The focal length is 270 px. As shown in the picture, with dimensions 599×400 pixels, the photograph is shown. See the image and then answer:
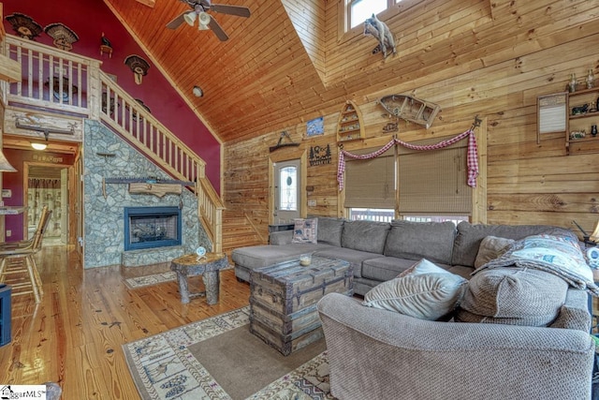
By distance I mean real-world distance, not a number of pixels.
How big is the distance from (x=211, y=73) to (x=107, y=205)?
345 centimetres

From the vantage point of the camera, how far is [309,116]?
17.7 feet

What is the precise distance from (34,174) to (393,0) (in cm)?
979

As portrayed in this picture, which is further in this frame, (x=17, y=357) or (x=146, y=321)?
(x=146, y=321)

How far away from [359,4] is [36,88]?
646 centimetres

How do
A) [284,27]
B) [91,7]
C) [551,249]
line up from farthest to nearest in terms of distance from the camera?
[91,7]
[284,27]
[551,249]

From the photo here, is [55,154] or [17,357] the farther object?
[55,154]

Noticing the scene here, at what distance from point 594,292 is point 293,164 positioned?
4.84 meters

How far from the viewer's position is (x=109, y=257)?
4.97 metres

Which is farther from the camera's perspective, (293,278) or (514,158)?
(514,158)

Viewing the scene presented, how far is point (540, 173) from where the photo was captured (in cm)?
294

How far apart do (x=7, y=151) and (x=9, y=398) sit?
7.79m

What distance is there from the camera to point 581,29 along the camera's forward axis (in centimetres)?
264

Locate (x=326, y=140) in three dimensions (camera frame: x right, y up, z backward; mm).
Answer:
(499, 1104, -5109)

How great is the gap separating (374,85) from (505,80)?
1.67 m

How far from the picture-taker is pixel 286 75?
16.3ft

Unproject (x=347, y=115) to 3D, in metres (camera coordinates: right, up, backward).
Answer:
(0.83, 1.45, -4.68)

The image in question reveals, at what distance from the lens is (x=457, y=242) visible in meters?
3.09

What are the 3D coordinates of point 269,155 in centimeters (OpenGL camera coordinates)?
(-70, 102, -630)

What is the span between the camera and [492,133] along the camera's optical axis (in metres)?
3.25

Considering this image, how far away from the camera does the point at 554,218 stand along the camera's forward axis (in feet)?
9.39

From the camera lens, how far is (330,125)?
5.04 meters

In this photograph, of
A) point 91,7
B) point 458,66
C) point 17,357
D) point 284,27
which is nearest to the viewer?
point 17,357
